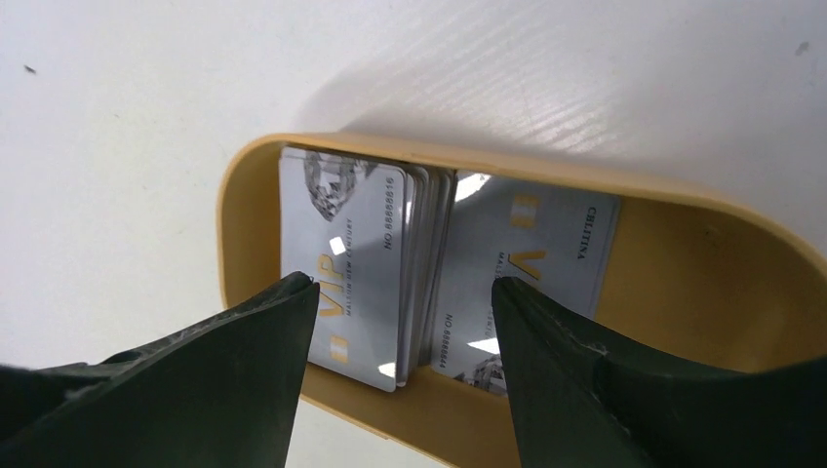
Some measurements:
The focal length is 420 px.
Measured from the fingertips, the pale credit card @ x=342, y=192 is 3.9 centimeters away.
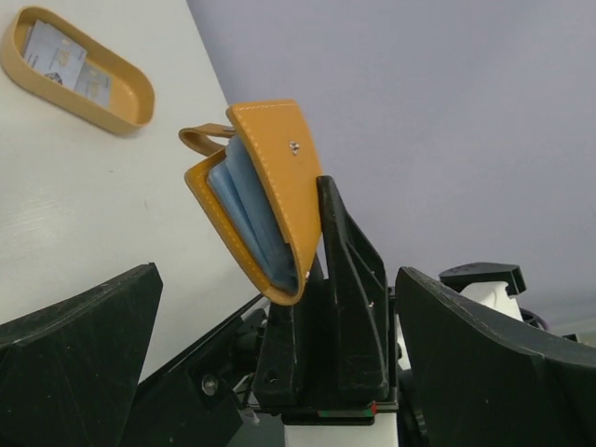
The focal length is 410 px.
Measured from the fingertips, the card holder @ x=251, y=183 is 3.9 centimeters away.
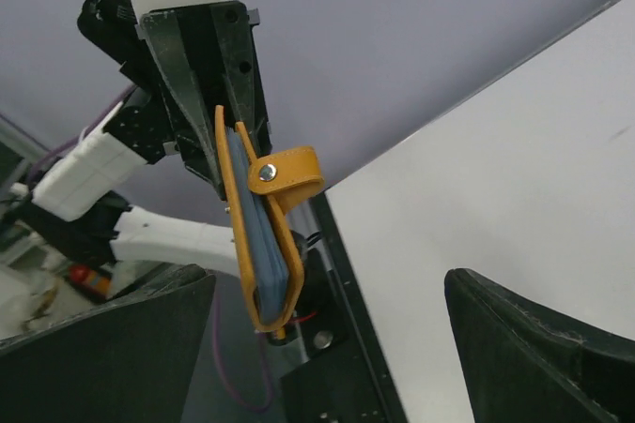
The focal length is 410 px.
Measured from the fingertips, the card holder @ x=284, y=173 is 6.9 centimeters away.
